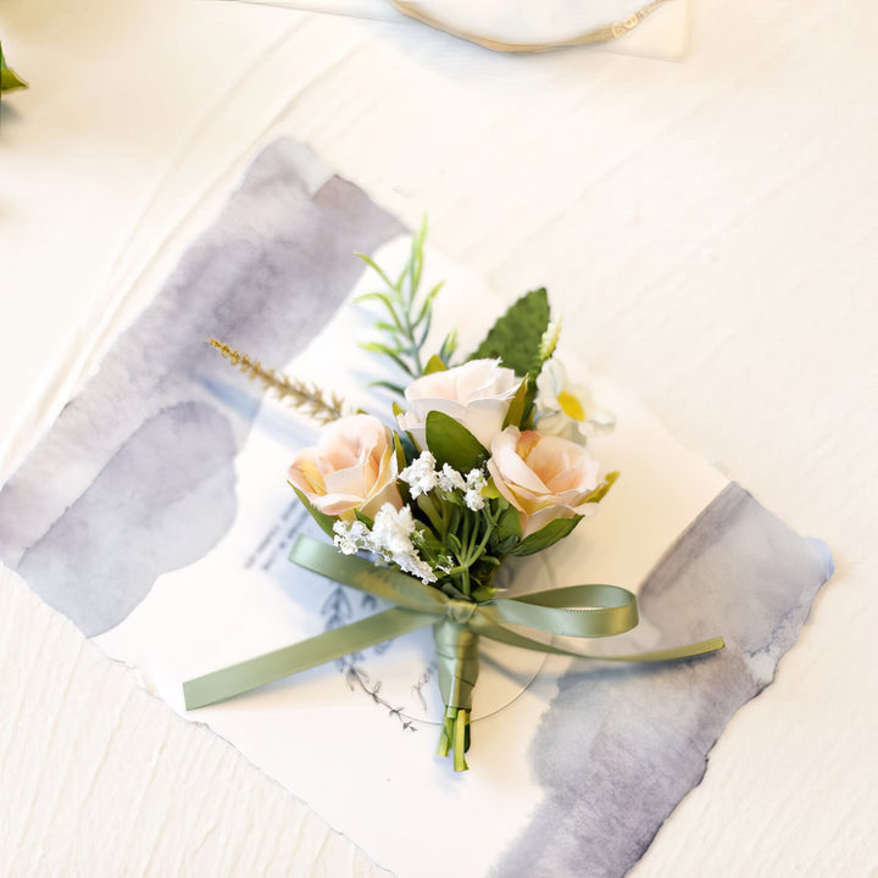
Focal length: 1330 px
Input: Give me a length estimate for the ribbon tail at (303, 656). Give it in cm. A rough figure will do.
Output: 6 centimeters
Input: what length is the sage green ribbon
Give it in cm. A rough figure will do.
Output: 13 centimeters
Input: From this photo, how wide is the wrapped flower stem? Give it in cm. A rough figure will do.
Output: 1 centimeter
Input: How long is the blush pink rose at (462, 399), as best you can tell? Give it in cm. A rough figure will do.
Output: 3 centimeters
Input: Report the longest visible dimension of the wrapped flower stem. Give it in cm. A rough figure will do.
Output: 4 centimeters
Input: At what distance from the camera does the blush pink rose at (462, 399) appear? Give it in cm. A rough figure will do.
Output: 29 centimeters
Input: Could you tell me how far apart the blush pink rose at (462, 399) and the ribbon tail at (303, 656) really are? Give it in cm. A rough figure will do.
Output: 8 centimeters
